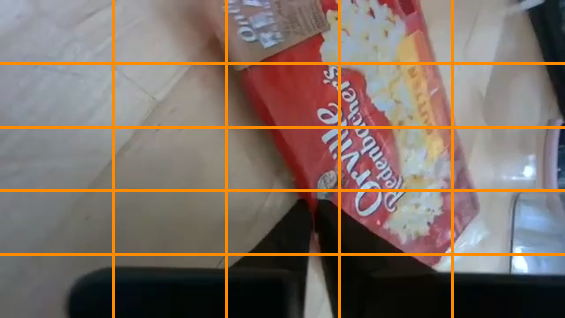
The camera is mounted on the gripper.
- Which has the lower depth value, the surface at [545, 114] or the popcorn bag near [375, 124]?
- the popcorn bag near [375, 124]
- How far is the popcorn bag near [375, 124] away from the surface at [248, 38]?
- about 6 cm
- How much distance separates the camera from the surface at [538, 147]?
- about 32 cm
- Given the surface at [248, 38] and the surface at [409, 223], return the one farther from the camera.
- the surface at [409, 223]
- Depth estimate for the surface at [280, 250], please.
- about 7 cm
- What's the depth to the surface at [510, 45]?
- about 27 cm
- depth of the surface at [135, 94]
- about 7 cm
